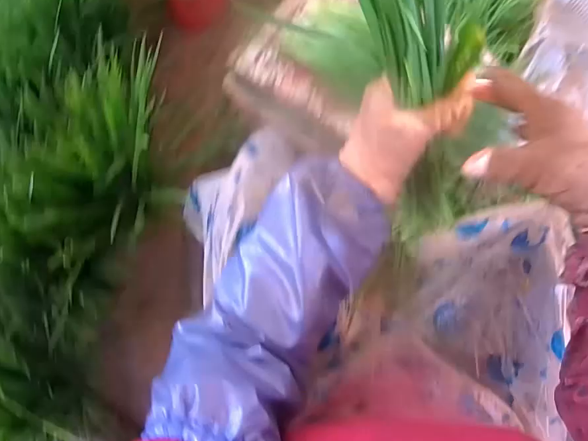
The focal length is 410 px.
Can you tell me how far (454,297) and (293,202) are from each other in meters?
0.289

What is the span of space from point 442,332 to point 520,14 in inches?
34.72

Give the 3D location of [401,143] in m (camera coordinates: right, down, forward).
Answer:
(0.080, -0.058, 0.295)

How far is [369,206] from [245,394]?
0.169m

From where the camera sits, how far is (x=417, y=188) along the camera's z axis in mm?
377

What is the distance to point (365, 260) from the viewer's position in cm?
32.2

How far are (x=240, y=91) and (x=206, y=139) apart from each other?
23.7cm

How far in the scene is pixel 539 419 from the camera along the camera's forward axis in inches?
14.31

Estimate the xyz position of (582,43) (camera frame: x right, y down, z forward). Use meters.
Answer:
(0.784, -0.480, 0.836)

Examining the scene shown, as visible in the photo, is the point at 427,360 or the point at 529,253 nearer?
the point at 427,360

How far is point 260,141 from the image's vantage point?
618 mm

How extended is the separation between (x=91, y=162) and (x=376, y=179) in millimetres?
448

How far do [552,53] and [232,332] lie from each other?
3.370 feet

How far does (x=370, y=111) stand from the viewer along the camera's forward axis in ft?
0.998

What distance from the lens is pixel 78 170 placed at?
0.543m

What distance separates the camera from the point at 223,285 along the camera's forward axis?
33.4 centimetres

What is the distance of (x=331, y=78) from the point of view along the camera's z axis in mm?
689

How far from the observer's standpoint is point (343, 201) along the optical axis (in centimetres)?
30.6

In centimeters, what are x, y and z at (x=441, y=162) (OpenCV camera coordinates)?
(13.3, -5.2, 34.9)
